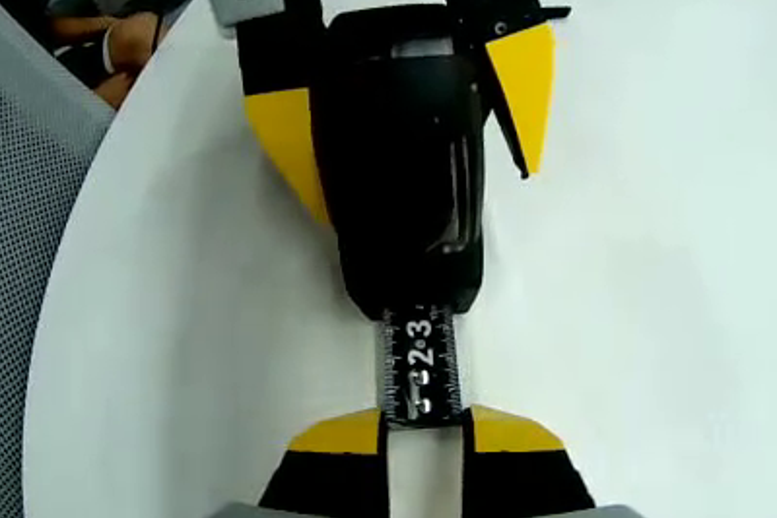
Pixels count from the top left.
Q: Set the gripper width for the blade: how wide is it? [metres]
A: 0.023
Q: How far does the camera sit from the tape? [metres]
A: 0.102
Q: how far away is the blade at (418, 363) from the tape at (406, 185)
[metres]
A: 0.055
